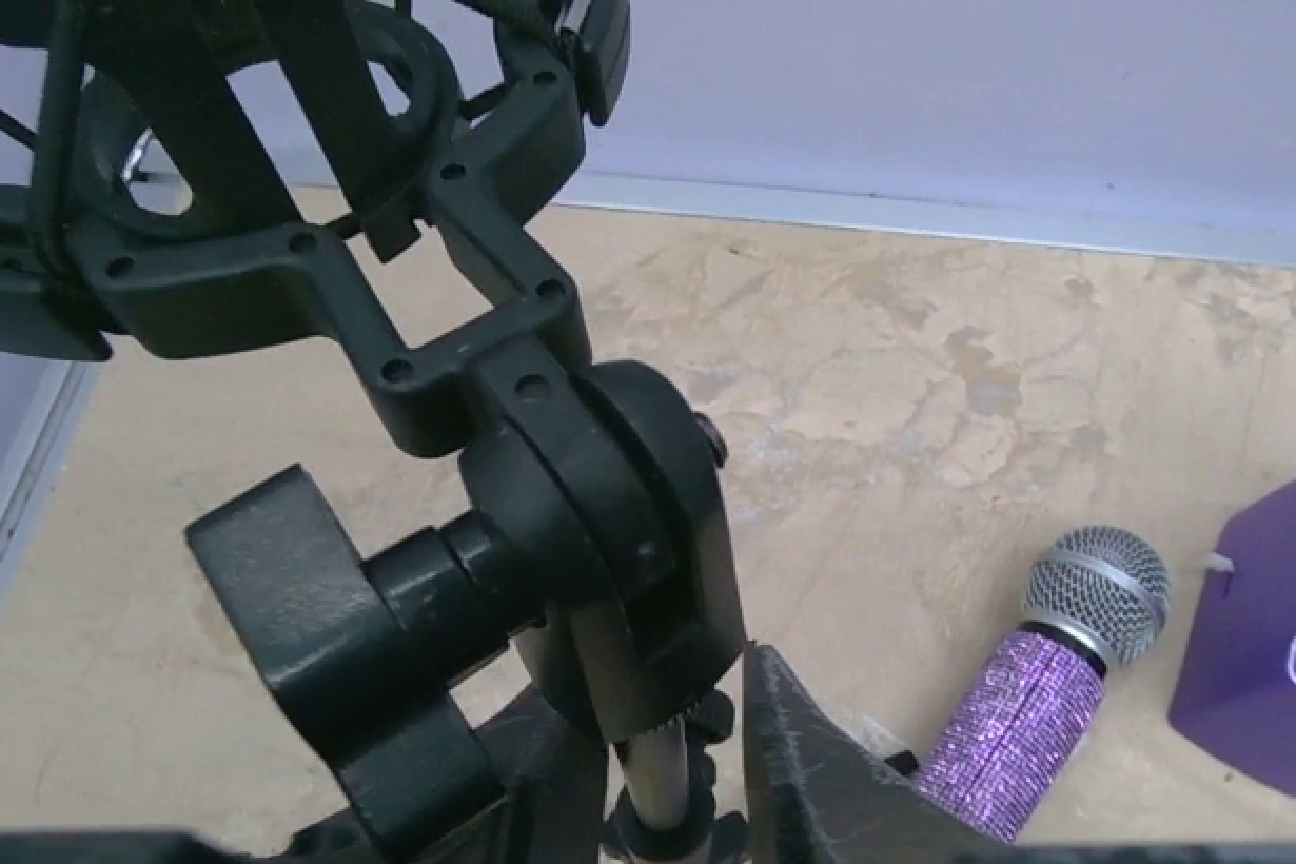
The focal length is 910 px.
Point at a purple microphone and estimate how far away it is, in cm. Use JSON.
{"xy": [1098, 591], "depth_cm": 31.7}
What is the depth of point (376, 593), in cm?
8.8
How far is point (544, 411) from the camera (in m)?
0.098
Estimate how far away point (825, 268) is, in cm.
43.2
